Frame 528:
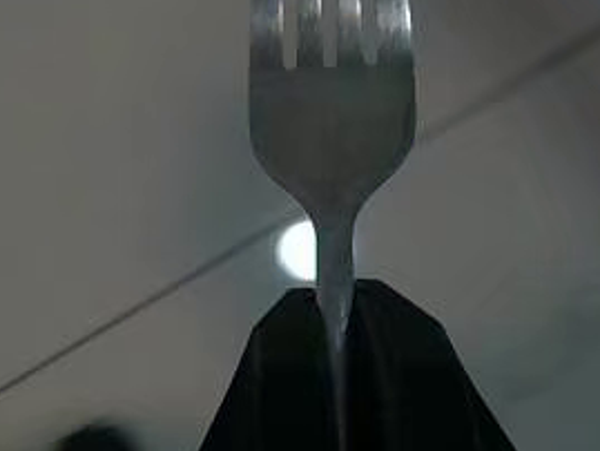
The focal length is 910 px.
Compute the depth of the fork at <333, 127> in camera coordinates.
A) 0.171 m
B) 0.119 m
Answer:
B)
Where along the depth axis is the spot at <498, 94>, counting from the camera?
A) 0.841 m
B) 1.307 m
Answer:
A)
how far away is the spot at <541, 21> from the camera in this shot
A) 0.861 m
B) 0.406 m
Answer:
A)
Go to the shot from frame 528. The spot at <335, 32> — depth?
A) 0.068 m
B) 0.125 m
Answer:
B)
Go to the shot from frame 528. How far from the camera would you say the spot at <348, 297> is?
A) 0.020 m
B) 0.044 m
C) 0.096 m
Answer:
C)
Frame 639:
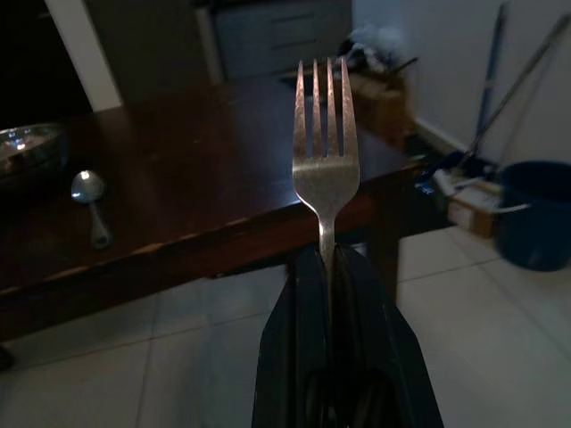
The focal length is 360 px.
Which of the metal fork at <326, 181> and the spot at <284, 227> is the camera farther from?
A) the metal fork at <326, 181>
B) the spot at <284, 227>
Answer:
B)
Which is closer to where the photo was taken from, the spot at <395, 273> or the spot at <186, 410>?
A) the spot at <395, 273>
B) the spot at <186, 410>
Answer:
A)
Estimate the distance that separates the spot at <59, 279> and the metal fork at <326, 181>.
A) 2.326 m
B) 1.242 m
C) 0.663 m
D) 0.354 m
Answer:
D)
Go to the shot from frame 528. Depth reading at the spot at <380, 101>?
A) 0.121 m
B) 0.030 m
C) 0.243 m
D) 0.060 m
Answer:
A)
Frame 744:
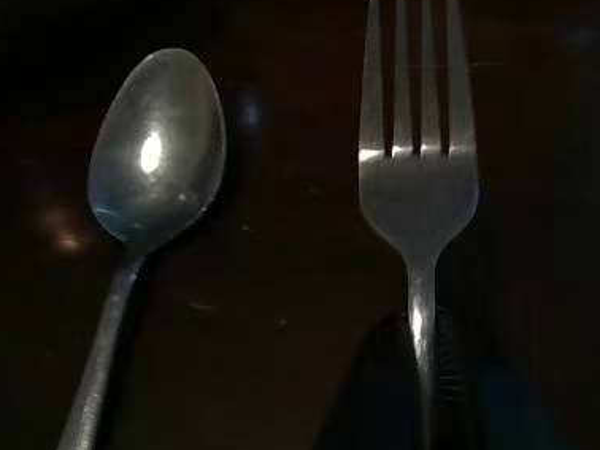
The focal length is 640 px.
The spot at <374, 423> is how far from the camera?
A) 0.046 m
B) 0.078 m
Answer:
B)
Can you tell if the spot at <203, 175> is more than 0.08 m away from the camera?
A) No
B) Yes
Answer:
B)
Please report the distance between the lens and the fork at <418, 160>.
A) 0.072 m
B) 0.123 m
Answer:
B)
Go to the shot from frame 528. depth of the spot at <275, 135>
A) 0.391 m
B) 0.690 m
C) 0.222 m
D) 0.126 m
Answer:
D)
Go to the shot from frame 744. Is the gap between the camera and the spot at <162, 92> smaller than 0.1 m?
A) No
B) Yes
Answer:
A)
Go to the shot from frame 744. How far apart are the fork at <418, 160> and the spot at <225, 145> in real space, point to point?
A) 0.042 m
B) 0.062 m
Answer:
B)
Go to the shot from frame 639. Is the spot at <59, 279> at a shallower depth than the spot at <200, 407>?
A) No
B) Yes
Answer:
B)
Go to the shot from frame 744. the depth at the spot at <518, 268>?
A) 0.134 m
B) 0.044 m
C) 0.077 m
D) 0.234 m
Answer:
A)
